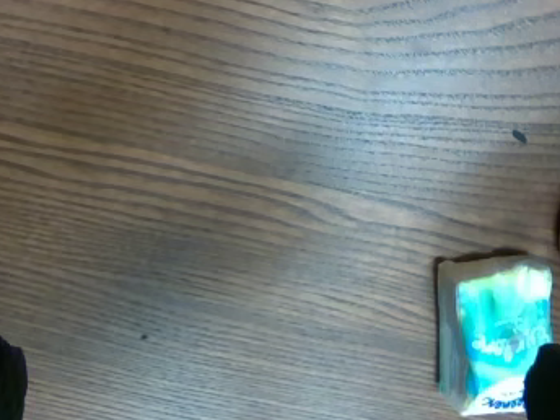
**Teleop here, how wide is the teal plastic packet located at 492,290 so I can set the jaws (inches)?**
Approx. 2.1 in

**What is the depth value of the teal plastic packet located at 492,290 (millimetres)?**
Approx. 249 mm

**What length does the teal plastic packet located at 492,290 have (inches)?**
Approx. 2.9 in

